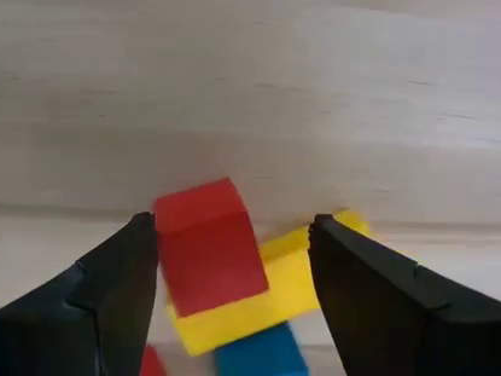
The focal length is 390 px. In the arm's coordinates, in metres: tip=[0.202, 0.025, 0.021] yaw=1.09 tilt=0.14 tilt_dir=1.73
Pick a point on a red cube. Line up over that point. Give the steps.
Red cube: pixel (208, 244)
Spot straight below the gripper: (232, 226)
Offset right in the image ≈ -0.008 m
Offset up in the image ≈ -0.005 m
Image right, in the arm's axes = (cos(yaw), sin(yaw)) = (cos(1.09), sin(1.09)) = (0.462, 0.887)
Image up, in the arm's axes = (-sin(yaw), cos(yaw)) = (-0.887, 0.462)
Move = offset right × image right + offset up × image up = -0.008 × (0.462, 0.887) + (-0.005) × (-0.887, 0.462) = (0.001, -0.009) m
Goal = tip + move = (0.202, 0.025) + (0.001, -0.009) = (0.203, 0.016) m
Length of the move = √(0.001² + (-0.009)²) = 0.009 m
Lined up before the move (within 0.02 m)? 0.009 < 0.02, so yes
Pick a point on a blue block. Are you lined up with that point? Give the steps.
Blue block: pixel (262, 351)
Spot straight below the gripper: (232, 226)
Offset right in the image ≈ 0.014 m
Offset up in the image ≈ -0.055 m
Image right, in the arm's axes = (cos(yaw), sin(yaw)) = (cos(1.09), sin(1.09)) = (0.462, 0.887)
Image up, in the arm's axes = (-sin(yaw), cos(yaw)) = (-0.887, 0.462)
Move = offset right × image right + offset up × image up = 0.014 × (0.462, 0.887) + (-0.055) × (-0.887, 0.462) = (0.055, -0.013) m
Goal = tip + move = (0.202, 0.025) + (0.055, -0.013) = (0.257, 0.012) m
Length of the move = √(0.055² + (-0.013)²) = 0.057 m
Lined up (within 0.02 m)? 0.057 ≥ 0.02, so no
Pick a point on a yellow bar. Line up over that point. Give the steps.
Yellow bar: pixel (292, 283)
Spot straight below the gripper: (232, 226)
Offset right in the image ≈ 0.025 m
Offset up in the image ≈ -0.030 m
Image right, in the arm's axes = (cos(yaw), sin(yaw)) = (cos(1.09), sin(1.09)) = (0.462, 0.887)
Image up, in the arm's axes = (-sin(yaw), cos(yaw)) = (-0.887, 0.462)
Move = offset right × image right + offset up × image up = 0.025 × (0.462, 0.887) + (-0.030) × (-0.887, 0.462) = (0.038, 0.008) m
Goal = tip + move = (0.202, 0.025) + (0.038, 0.008) = (0.240, 0.033) m
Length of the move = √(0.038² + 0.008²) = 0.039 m
Lined up before the move (within 0.02 m)? 0.039 ≥ 0.02, so no
